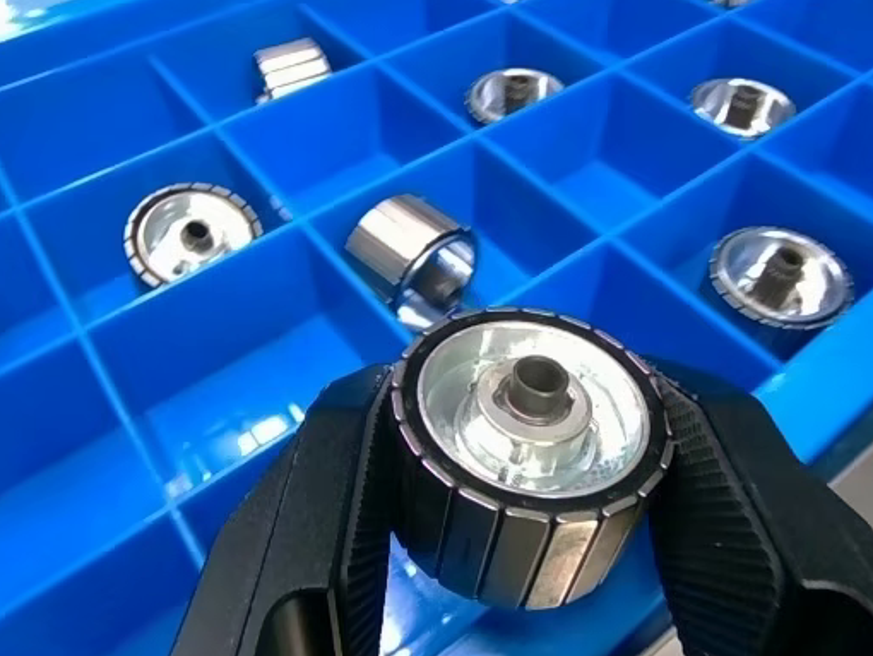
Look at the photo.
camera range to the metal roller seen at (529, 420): 0.08 m.
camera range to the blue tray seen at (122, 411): 0.14 m.
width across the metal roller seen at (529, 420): 0.03 m.
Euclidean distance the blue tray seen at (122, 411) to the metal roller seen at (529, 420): 0.10 m.
